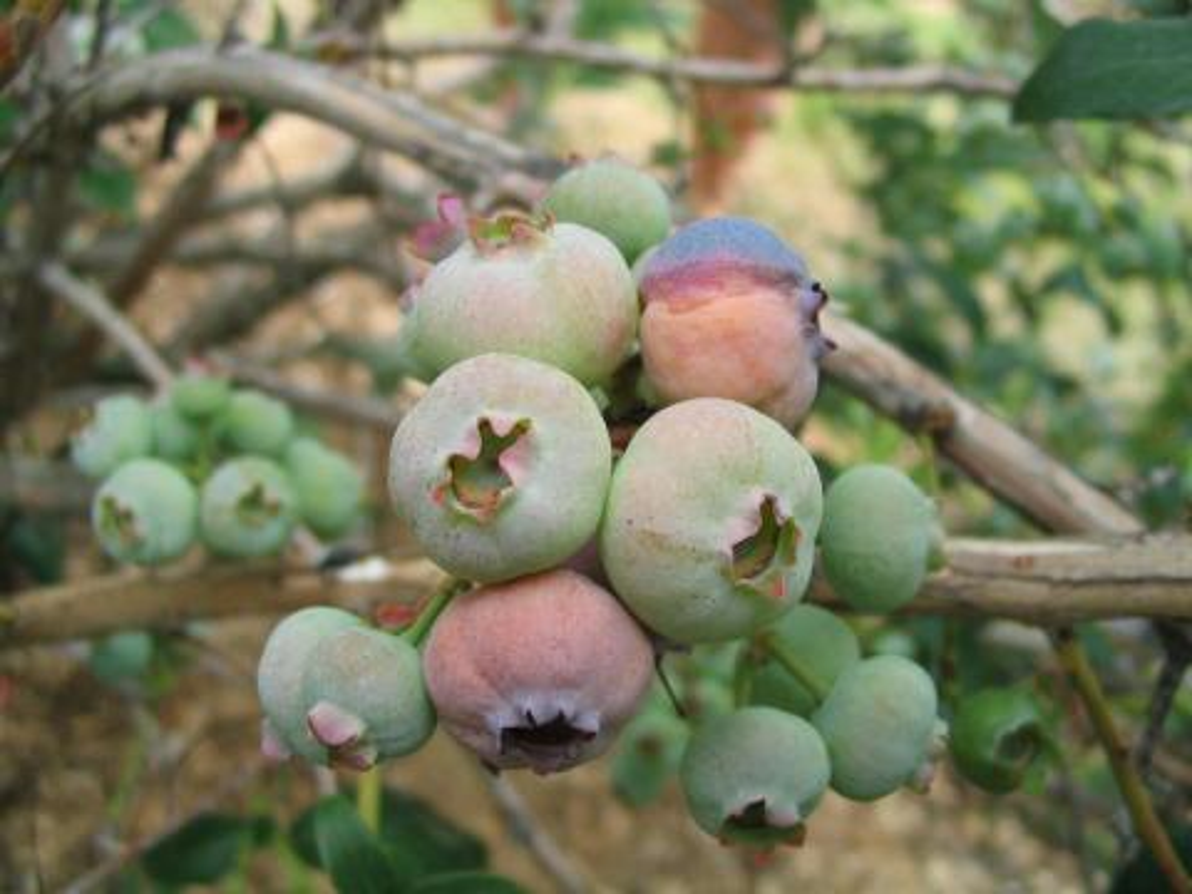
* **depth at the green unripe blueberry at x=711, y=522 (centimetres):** 9.8
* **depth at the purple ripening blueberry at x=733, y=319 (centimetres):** 10.7
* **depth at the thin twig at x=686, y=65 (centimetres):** 22.5
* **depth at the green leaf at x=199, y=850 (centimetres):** 16.3
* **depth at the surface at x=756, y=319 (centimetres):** 10.7
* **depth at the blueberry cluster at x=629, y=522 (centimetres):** 9.9
